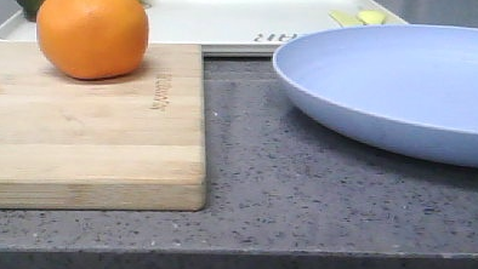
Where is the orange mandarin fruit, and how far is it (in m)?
(81, 32), 0.367 m
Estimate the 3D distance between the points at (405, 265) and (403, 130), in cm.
7.2
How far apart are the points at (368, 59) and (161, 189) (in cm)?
26.3
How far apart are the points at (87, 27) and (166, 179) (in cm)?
14.3
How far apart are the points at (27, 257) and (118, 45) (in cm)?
17.1
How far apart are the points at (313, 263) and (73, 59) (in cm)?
20.6
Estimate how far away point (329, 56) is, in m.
0.45
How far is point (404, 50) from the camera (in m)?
0.47
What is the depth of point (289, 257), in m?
0.24
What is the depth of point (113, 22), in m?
0.37
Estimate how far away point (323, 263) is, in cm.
24.5
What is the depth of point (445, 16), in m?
0.83
